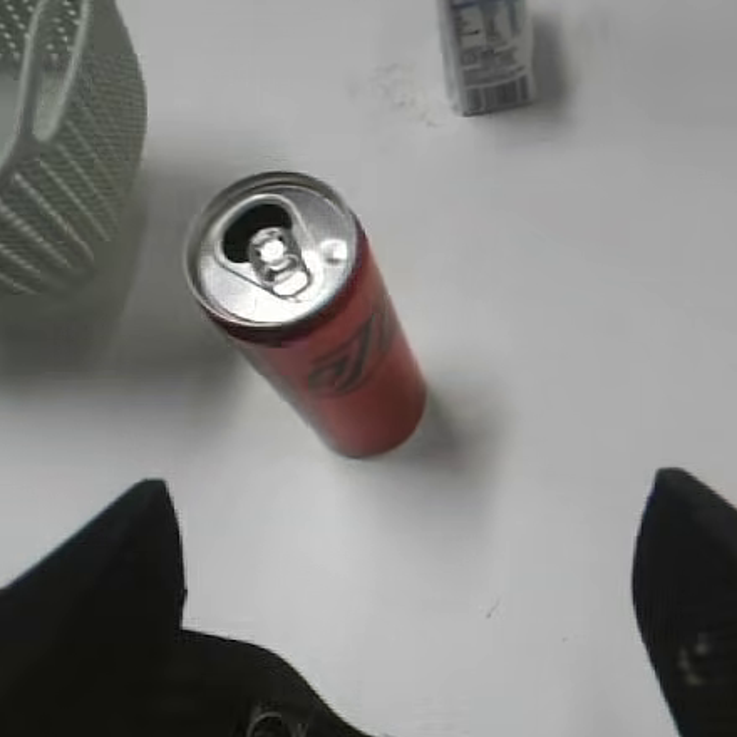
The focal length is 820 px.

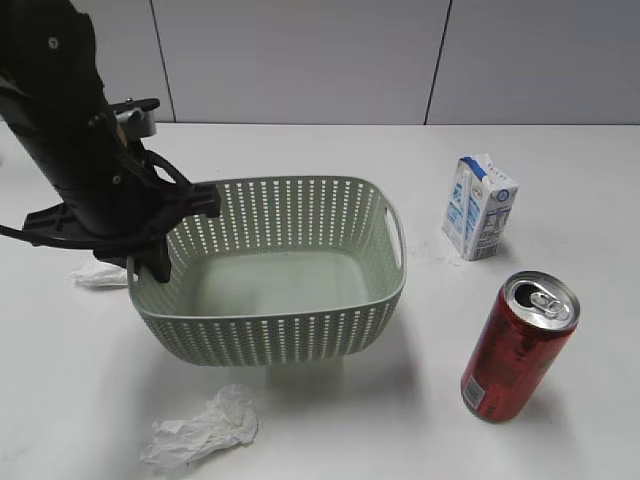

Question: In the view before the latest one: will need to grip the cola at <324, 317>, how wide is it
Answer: The real-world width of the cola at <324, 317> is close to 5.8cm.

